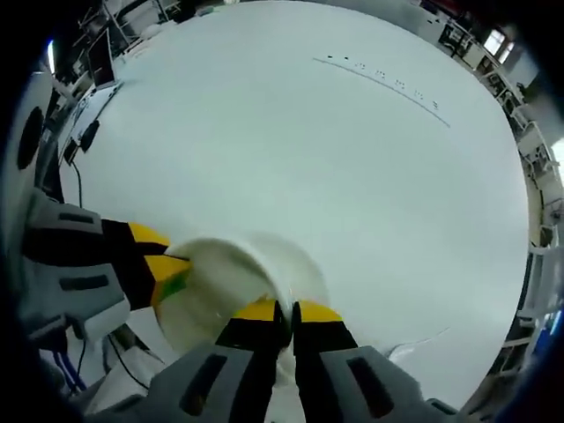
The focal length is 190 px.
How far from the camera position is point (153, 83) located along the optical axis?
0.297 metres

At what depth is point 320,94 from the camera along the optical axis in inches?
9.61

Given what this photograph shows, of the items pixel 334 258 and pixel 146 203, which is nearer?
pixel 334 258

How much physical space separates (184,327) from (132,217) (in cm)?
20.4

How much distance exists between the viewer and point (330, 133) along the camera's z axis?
0.227 m

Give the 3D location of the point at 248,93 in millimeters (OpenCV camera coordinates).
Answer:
(-59, -192, 252)

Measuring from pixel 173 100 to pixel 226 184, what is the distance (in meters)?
0.245

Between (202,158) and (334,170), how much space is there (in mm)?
175

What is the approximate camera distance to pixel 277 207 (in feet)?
0.684

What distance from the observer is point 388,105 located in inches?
9.33

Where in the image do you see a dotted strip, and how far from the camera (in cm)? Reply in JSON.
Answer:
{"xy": [383, 77], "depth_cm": 25.4}

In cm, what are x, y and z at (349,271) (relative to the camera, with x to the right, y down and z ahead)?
(7.0, 6.5, 18.9)

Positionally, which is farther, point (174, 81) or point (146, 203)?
point (174, 81)

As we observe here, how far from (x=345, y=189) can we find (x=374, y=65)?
0.309 meters

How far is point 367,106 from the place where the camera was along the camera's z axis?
0.237 meters

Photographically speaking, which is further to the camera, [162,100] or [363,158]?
[162,100]

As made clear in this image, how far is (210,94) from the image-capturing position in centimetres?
25.9

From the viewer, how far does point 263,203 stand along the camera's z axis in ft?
0.691
